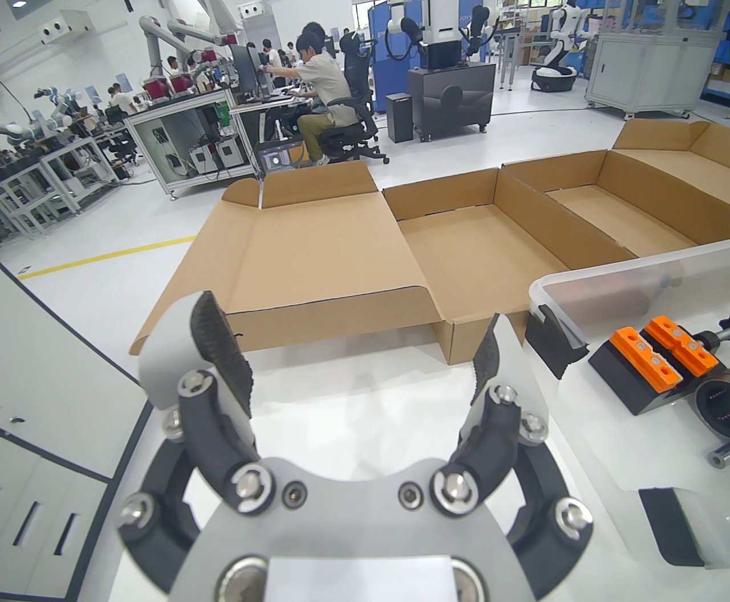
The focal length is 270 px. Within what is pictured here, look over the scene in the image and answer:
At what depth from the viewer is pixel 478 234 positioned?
0.439 meters

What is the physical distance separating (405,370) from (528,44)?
751.1 centimetres

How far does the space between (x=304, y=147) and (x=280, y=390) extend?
2821mm

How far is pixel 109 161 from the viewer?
4.249 meters

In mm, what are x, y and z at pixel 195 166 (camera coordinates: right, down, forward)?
(-1720, -1499, 2908)

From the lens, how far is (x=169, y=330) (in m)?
0.088

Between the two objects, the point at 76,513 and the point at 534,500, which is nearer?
the point at 534,500

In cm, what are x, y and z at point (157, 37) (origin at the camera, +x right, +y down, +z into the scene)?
(-193.7, -262.5, 242.6)

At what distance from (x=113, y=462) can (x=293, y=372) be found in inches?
40.11

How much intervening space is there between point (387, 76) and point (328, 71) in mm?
1768

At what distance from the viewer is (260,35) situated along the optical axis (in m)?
4.627

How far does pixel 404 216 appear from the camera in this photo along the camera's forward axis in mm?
530

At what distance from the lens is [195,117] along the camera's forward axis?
115.24 inches

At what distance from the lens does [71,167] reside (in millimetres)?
3642

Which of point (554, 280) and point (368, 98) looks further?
point (368, 98)

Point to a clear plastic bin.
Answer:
(570, 278)

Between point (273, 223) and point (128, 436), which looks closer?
point (273, 223)

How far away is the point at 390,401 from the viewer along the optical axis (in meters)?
0.267
